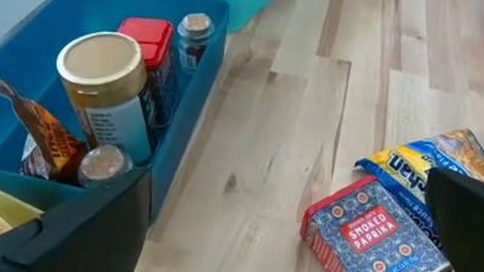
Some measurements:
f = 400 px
Input: If rows were numbered upward starting from the bottom edge, which of the tan-lidded jar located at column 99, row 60 or the brown pouch would be in a lower-numbered row?
Output: The brown pouch
Input: If the ramen packet located at column 399, row 165 and the tan-lidded jar were packed in a box in reverse order from how the photo shows them, which side would the ramen packet located at column 399, row 165 be on, left or right?
Output: Left
Input: If we keep only the pixel columns to the left of the ramen packet located at column 399, row 165's center, is the brown pouch's center kept?
Output: Yes
Input: If the robot turns its camera a little to the left, does the brown pouch move toward the middle of the view?
Output: Yes
Input: Seen from the camera, would moving rightward make the gripper's sideways miss of the tan-lidded jar worse?
Output: Yes
